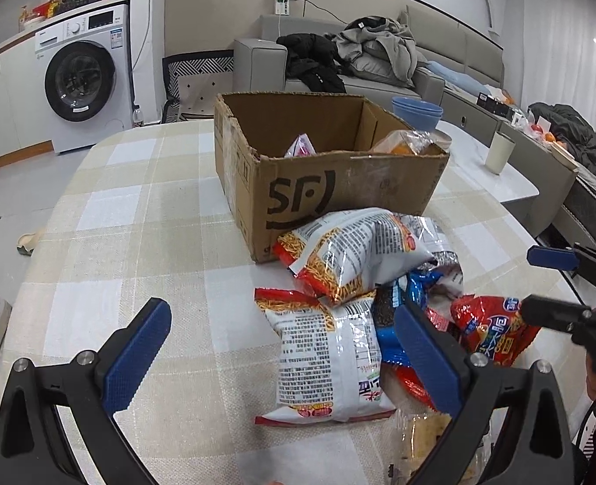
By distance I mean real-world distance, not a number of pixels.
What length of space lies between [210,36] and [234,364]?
9.577 feet

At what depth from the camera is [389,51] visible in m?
1.94

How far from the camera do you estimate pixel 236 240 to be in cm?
32.7

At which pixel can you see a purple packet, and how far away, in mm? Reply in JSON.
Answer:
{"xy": [300, 146], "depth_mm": 318}

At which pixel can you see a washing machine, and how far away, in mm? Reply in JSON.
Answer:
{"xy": [80, 79], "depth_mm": 1224}

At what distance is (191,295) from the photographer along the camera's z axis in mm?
256

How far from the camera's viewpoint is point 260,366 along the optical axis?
214 mm

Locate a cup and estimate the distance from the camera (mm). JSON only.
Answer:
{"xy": [499, 152], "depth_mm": 919}

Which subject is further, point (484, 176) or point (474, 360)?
point (484, 176)

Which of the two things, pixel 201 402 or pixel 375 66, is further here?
pixel 375 66

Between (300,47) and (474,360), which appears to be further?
(300,47)

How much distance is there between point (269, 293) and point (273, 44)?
1.89 meters

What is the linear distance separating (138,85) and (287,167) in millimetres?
2035

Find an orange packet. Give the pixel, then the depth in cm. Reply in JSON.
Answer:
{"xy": [404, 143], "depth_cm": 28.6}

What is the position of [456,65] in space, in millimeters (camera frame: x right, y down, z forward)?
(2369, -2504, 2793)

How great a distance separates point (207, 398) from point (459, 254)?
0.35m

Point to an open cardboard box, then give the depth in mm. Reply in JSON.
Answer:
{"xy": [334, 193], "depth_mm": 267}

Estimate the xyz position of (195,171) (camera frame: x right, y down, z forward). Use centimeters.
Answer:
(-17.7, -12.2, 43.2)

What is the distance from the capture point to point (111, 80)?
4.358 ft

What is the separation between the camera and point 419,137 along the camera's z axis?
29.4 cm

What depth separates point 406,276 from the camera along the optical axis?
23.5 centimetres

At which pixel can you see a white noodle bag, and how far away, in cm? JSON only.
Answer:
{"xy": [326, 355], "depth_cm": 18.0}

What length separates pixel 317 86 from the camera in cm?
167.5
